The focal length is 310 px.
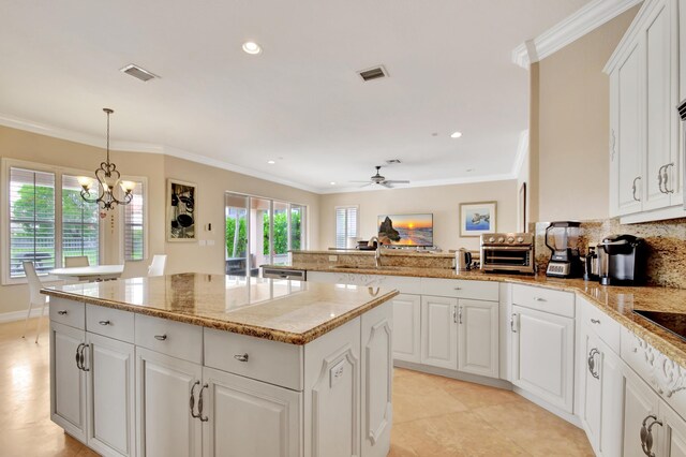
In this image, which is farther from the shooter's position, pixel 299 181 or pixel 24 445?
pixel 299 181

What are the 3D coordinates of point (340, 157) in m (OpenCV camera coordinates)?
(-0.05, -1.35, 5.93)

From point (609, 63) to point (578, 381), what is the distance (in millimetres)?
2063

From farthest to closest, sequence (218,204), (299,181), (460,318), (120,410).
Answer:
(299,181) > (218,204) > (460,318) > (120,410)

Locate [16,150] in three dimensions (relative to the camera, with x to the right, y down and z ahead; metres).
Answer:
(-4.31, -1.03, 4.14)

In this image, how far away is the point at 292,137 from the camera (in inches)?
190

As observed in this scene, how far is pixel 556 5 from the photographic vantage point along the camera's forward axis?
2129 mm

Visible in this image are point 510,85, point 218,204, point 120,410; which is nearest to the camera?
point 120,410

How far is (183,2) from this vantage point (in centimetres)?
204

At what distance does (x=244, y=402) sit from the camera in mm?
1138

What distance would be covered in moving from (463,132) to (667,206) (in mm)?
3284

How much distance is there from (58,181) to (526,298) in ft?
19.6

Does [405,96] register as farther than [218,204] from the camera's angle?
No

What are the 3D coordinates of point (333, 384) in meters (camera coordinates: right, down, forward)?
(-0.04, 0.60, 1.21)

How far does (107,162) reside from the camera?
464 centimetres

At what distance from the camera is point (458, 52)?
8.53 ft

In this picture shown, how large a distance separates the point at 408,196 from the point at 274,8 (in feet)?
22.8

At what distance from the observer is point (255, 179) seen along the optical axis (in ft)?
23.9

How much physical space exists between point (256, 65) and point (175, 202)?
362cm

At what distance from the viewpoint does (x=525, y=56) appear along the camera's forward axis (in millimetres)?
2641

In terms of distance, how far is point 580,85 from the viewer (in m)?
2.42

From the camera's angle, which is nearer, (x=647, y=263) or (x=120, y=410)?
(x=120, y=410)

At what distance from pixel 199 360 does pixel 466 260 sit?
2.56m
